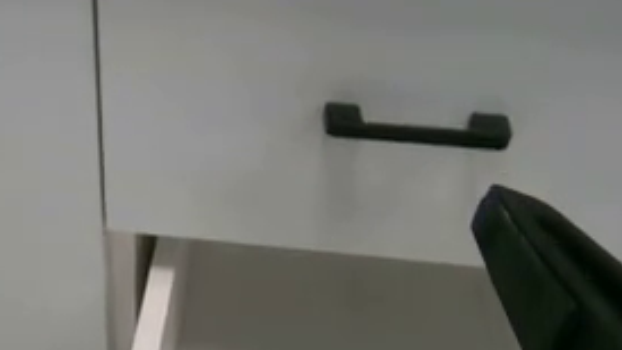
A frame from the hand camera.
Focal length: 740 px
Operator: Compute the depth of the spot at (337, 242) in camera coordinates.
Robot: 50.2 cm
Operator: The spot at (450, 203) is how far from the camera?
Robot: 49.0 cm
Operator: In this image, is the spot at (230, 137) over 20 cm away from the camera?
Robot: Yep
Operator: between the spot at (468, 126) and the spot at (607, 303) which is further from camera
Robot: The spot at (468, 126)
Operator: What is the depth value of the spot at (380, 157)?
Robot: 47.0 cm
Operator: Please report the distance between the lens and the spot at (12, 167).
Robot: 45.9 cm
